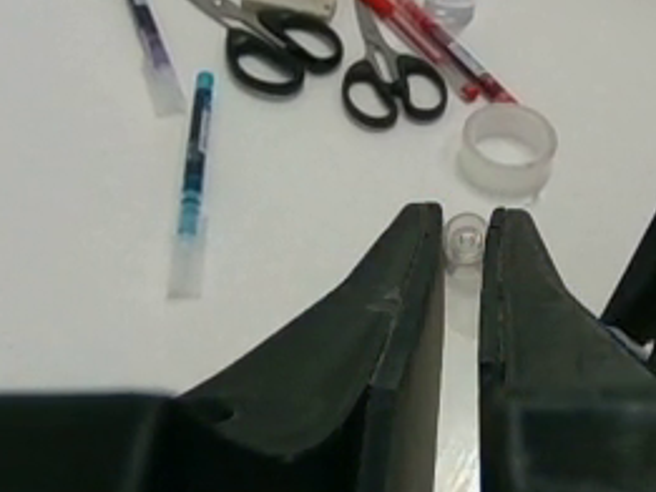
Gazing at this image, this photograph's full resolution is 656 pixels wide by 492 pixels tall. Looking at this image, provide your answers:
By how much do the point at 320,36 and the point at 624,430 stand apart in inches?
21.95

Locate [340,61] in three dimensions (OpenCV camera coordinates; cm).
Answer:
(0.7, -10.5, 56.0)

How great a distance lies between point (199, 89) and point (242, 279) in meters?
0.123

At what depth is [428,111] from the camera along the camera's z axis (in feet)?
1.762

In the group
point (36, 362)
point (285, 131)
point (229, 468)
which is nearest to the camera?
point (229, 468)

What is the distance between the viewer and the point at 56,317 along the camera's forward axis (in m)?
0.461

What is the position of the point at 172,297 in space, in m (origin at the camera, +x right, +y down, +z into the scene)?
(-0.068, 0.022, 0.467)

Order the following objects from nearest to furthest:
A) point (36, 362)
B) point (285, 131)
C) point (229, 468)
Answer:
point (229, 468), point (36, 362), point (285, 131)

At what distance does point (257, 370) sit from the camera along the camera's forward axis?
90 millimetres

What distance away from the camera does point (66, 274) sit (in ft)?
1.558

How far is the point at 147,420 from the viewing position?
0.136 ft

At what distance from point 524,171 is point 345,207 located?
93 mm

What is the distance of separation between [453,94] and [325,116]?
0.075 metres

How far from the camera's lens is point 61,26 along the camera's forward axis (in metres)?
0.576

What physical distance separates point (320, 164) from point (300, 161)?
0.41 inches

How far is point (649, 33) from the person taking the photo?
58.9 cm

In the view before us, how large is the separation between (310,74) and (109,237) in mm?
147

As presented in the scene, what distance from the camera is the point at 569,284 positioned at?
0.474 metres

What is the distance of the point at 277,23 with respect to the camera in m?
0.577

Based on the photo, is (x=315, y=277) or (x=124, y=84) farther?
(x=124, y=84)

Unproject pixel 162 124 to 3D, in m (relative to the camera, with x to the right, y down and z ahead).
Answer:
(-0.085, -0.065, 0.532)
